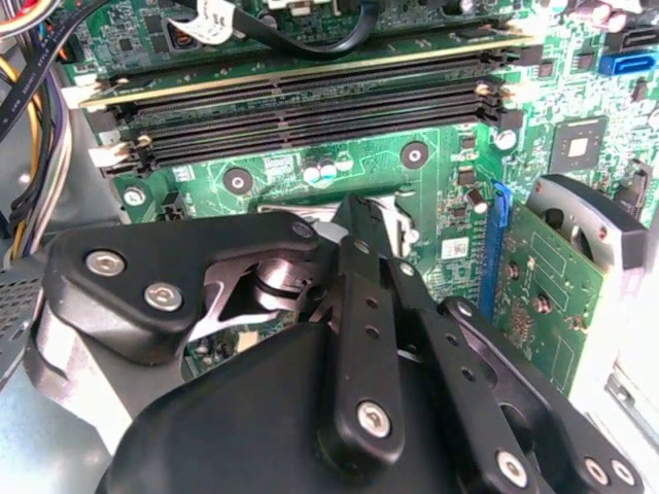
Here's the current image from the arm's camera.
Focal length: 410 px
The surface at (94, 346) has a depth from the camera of 6.9 cm.
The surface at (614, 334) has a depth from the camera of 13.8 cm.
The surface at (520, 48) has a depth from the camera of 13.8 cm.
